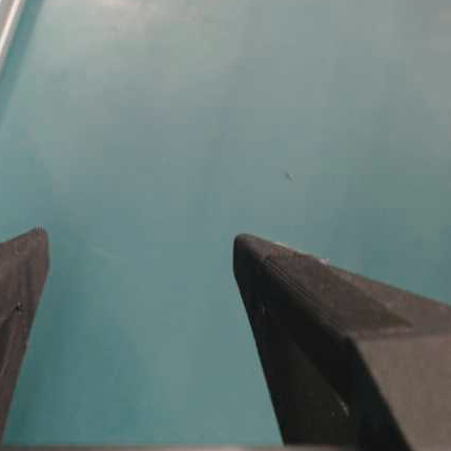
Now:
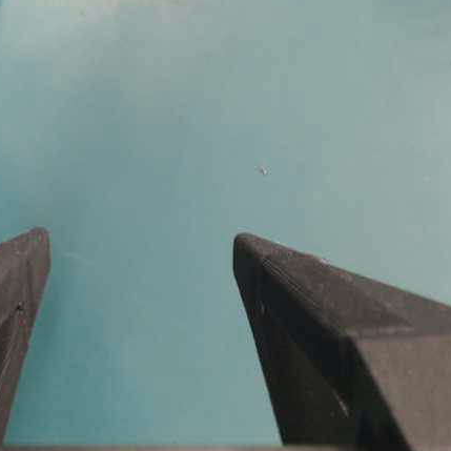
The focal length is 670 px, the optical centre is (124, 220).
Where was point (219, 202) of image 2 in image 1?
[243, 205]
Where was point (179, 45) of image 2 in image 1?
[206, 59]
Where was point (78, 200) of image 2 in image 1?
[106, 199]
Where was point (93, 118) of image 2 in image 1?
[122, 124]
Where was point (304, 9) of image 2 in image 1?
[326, 29]
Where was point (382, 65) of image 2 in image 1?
[401, 82]
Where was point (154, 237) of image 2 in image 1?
[179, 236]
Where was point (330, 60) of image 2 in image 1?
[351, 76]
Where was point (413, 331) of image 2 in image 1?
on the gripper
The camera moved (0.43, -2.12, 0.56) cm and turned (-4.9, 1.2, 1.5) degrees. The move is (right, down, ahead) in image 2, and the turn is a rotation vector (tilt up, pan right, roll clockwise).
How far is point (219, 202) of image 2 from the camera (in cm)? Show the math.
In image 1: (243, 205)
Lens distortion: small
Without the rotation = (243, 205) rotated by (4.9, -1.2, -1.5) degrees = (228, 145)
Parallax in y = 145 - 202 = -57 px
Pixels from centre = 145 - 220 = -75 px
Depth = (focal length × move down - pixels from centre × move ahead) / parallax = (670 × (-2.12) - (-75) × 0.56) / (-57) = (-1420.4 - (-42)) / (-57) = -1378.4 / (-57) = 24.2 cm
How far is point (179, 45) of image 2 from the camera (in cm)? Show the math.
In image 1: (206, 59)
Lens distortion: small
Without the rotation = (206, 59) rotated by (4.9, -1.2, -1.5) degrees = (189, -5)
Parallax in y = -5 - 45 = -50 px
Pixels from centre = -5 - 220 = -225 px
Depth = (focal length × move down - pixels from centre × move ahead) / parallax = (670 × (-2.12) - (-225) × 0.56) / (-50) = (-1420.4 - (-126)) / (-50) = -1294.4 / (-50) = 25.9 cm
